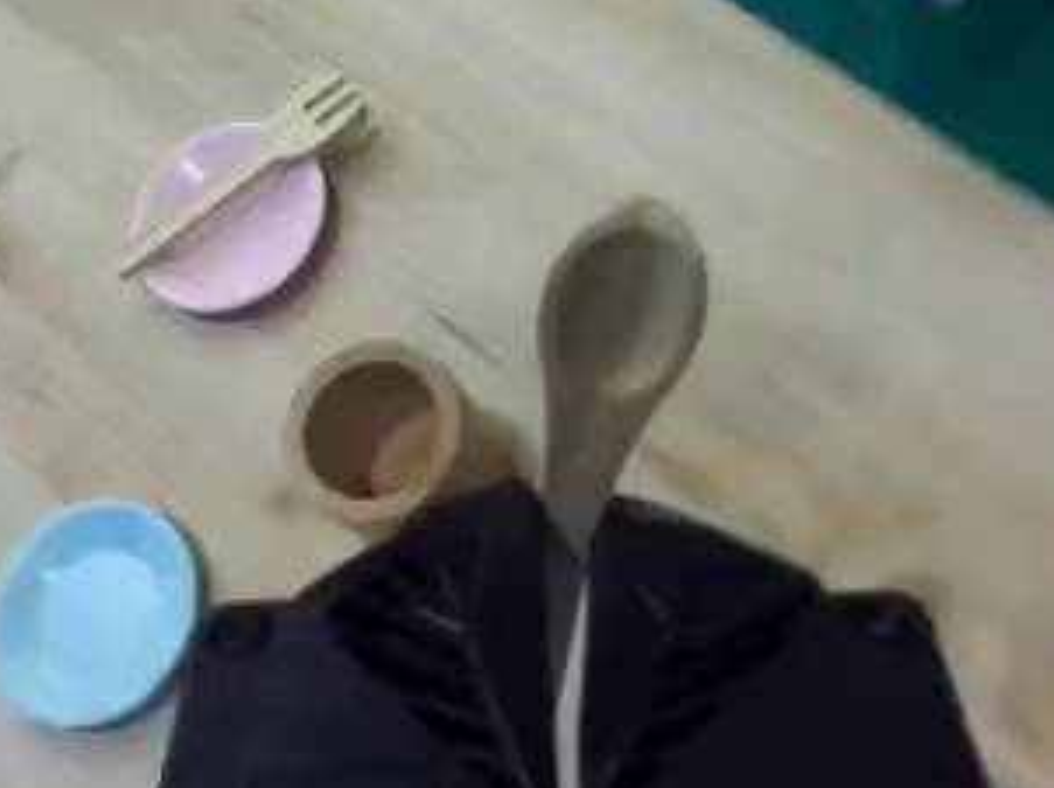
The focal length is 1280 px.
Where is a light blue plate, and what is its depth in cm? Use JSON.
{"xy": [99, 590], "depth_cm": 44.9}
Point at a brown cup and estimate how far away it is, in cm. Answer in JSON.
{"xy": [393, 443], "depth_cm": 42.9}
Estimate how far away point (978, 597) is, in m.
0.385
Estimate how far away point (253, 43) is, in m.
0.519
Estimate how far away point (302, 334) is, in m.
0.469
